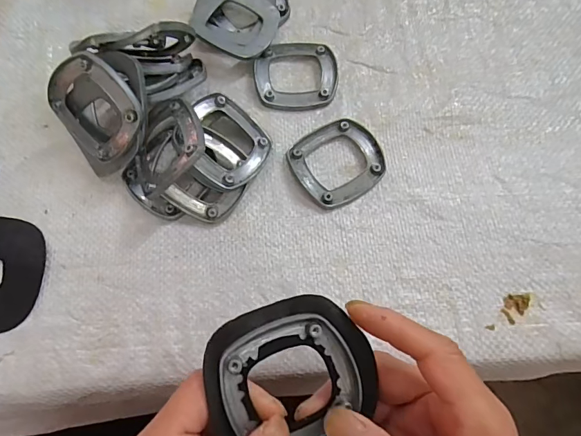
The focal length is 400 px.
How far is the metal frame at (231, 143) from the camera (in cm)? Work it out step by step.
Edge pixels: (221, 93), (221, 191)
Actual size ≈ 6.6 cm
Size in pixels = 191 - 93 = 98 px
Distance from the camera = focal length * actual size / size in pixels = 400 * 6.6 / 98 = 26.9 cm
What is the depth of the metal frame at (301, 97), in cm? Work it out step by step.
Edge pixels: (253, 76), (337, 76)
Actual size ≈ 6.3 cm
Size in pixels = 337 - 253 = 84 px
Distance from the camera = focal length * actual size / size in pixels = 400 * 6.3 / 84 = 30.0 cm
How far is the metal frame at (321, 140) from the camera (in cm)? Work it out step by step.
Edge pixels: (302, 187), (375, 138)
Actual size ≈ 6.1 cm
Size in pixels = sqrt((375 - 302)^2 + (187 - 138)^2) = 88 px
Distance from the camera = focal length * actual size / size in pixels = 400 * 6.1 / 88 = 27.7 cm
